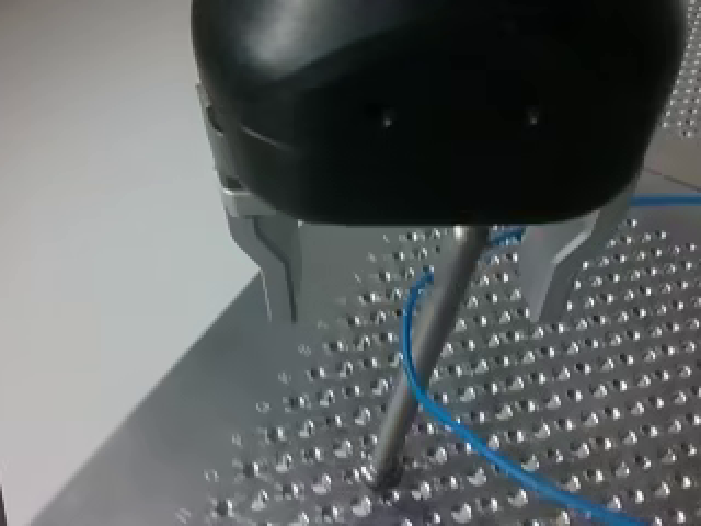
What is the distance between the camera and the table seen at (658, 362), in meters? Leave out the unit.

0.366

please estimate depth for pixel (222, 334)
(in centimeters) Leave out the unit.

34.0

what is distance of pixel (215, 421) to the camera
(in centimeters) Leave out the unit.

30.6

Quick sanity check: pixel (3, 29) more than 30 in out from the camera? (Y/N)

N.

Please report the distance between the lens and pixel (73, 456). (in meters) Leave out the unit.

0.288

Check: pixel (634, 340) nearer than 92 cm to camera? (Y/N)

Y.

